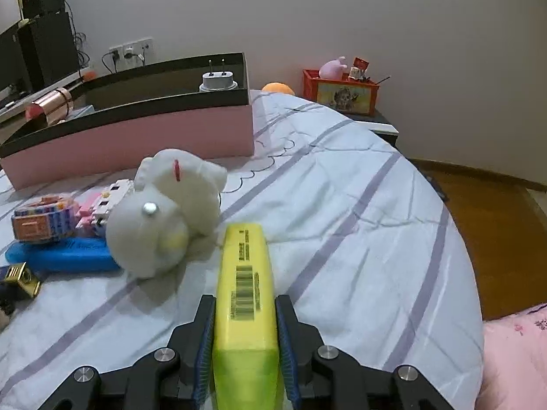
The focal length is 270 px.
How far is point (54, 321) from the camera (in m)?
0.116
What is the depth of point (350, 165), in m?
0.195
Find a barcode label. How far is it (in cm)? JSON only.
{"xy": [242, 297], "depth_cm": 10.6}
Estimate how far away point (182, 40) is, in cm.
100.3
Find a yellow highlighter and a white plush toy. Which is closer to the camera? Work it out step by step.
Yellow highlighter: at (245, 350), depth ~ 8.7 cm
White plush toy: at (172, 204), depth ~ 11.9 cm
Compare the depths: 8.7 < 11.9
Closer: yellow highlighter
